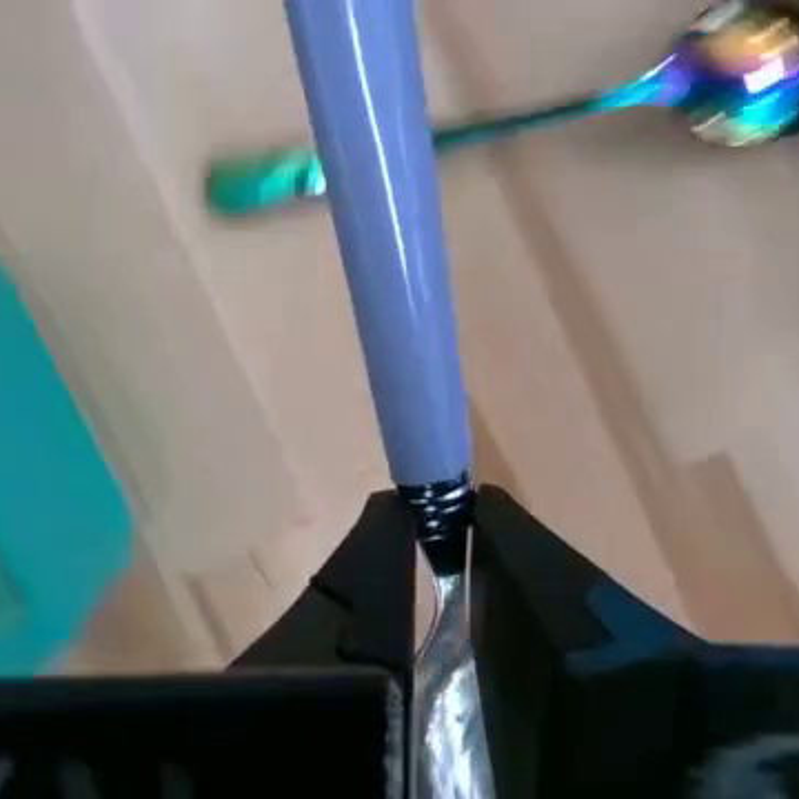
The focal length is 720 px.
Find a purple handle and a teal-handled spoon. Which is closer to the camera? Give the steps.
Purple handle: pixel (356, 34), depth ≈ 7.4 cm
Teal-handled spoon: pixel (740, 69), depth ≈ 18.3 cm
Comparison: 7.4 < 18.3
Answer: purple handle
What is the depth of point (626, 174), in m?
0.198
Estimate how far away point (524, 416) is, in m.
0.210
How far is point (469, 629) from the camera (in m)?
0.084
